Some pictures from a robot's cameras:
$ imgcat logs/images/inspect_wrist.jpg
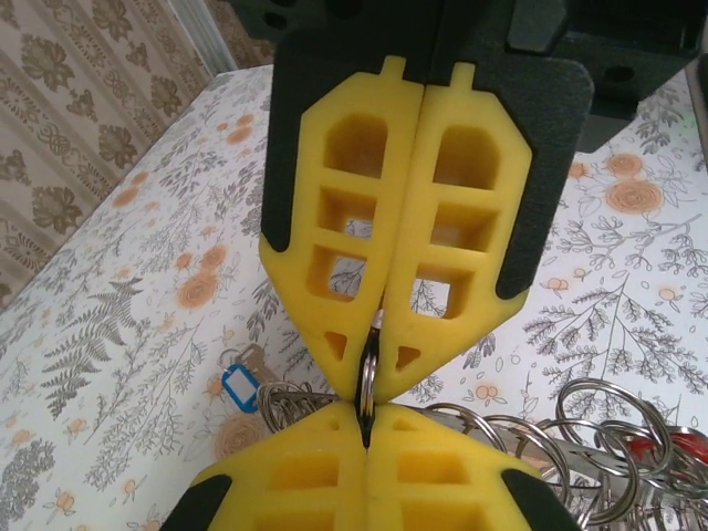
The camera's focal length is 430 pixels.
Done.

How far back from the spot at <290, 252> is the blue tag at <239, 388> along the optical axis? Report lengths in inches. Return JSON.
{"answer_in": 10.1}
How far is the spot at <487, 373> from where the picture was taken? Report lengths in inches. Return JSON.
{"answer_in": 11.4}
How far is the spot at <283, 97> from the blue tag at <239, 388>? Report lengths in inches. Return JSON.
{"answer_in": 11.9}
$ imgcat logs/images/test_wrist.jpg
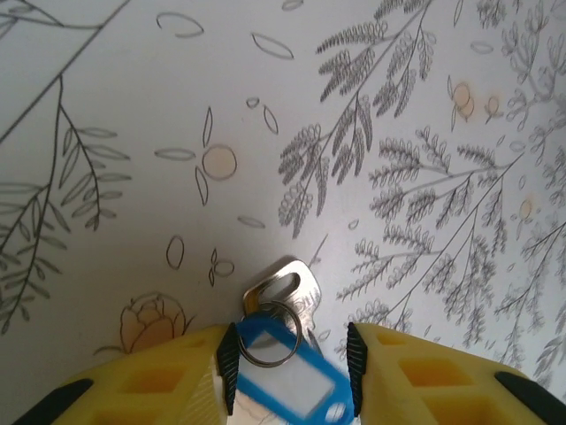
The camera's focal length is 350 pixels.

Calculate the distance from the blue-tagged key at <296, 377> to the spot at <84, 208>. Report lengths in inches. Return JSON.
{"answer_in": 3.1}
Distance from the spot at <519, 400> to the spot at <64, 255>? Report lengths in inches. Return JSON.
{"answer_in": 3.6}
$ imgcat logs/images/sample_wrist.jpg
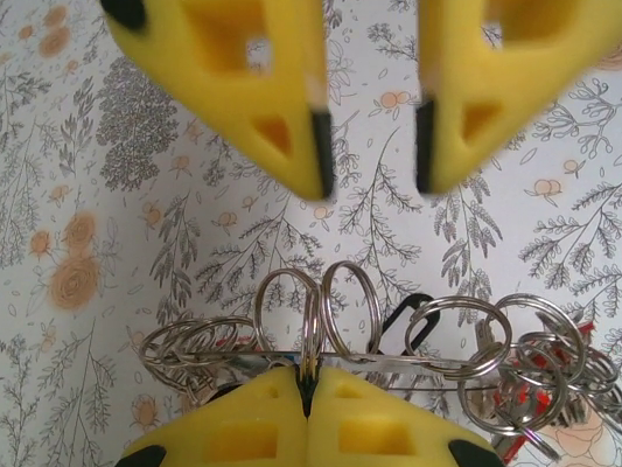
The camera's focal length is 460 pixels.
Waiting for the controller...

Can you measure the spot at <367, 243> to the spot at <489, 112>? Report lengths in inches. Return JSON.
{"answer_in": 8.7}
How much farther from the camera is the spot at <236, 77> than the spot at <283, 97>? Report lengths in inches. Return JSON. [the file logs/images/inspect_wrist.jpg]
{"answer_in": 27.2}
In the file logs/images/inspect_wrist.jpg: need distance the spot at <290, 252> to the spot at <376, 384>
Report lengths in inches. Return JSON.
{"answer_in": 1.2}
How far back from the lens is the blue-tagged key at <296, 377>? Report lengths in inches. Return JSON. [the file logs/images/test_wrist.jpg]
{"answer_in": 4.3}
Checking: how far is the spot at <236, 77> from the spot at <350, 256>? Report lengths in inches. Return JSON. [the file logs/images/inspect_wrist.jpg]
{"answer_in": 31.2}
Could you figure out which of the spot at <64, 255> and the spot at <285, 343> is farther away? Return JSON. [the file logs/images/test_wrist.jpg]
{"answer": "spot at <285, 343>"}
